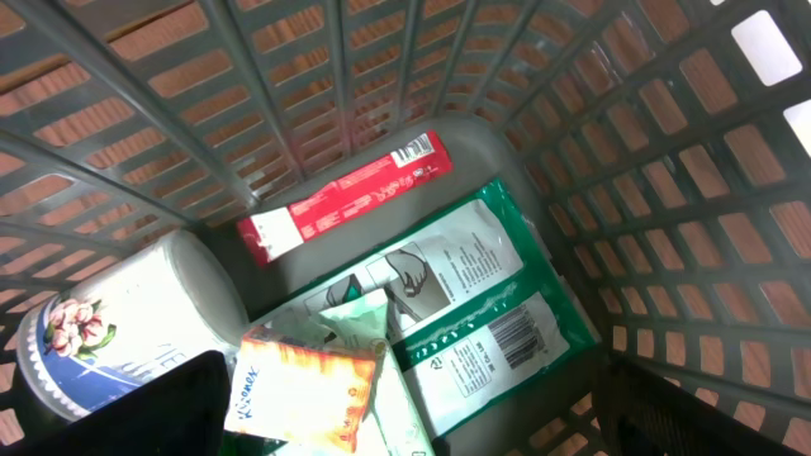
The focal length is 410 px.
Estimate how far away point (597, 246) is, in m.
0.28
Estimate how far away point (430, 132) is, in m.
0.31
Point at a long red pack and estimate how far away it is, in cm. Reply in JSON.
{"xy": [280, 228], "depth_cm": 28.0}
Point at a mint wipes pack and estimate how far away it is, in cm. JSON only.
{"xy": [485, 323], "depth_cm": 28.7}
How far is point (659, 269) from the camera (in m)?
0.24
